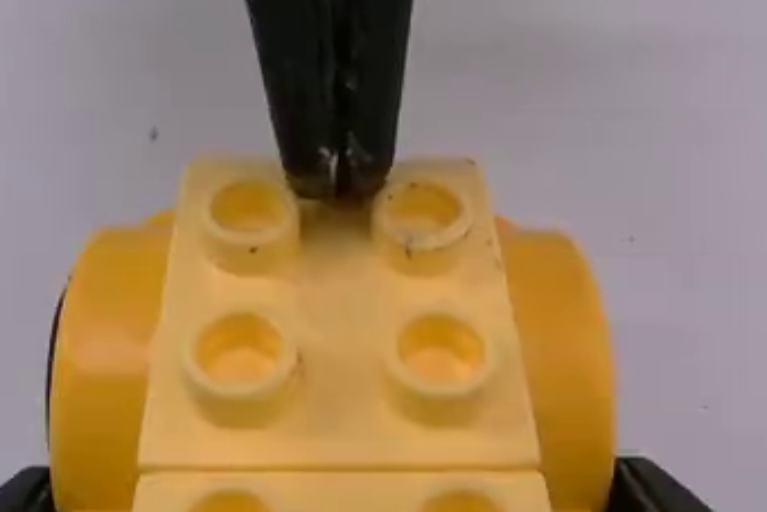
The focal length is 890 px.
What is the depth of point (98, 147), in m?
0.15
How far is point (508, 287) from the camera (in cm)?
9.0
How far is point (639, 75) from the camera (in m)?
0.17
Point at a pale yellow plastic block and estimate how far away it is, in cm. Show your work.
Position in the image: (330, 339)
Edges: (160, 315), (512, 313)
Apparent size = sqrt((512 - 160)^2 + (315 - 313)^2) = 352 px
Real size: about 3.4 cm
Distance = focal length * real size / apparent size = 890 * 3.4 / 352 = 8.6 cm
